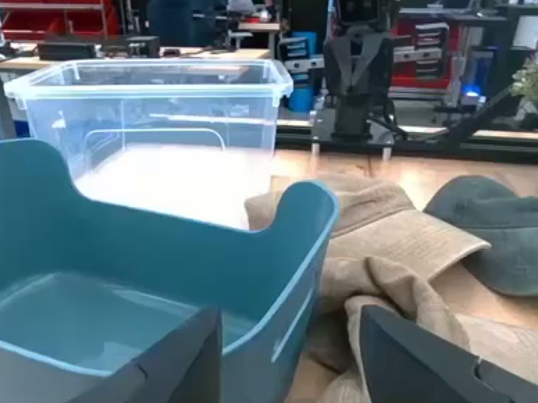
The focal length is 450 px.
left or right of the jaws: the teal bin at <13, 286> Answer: Confirmed: left.
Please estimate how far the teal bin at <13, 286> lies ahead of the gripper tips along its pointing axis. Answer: Something like 23.2 cm.
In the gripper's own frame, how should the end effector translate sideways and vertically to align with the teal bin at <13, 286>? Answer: Go 20.4 cm left and 9.6 cm down.
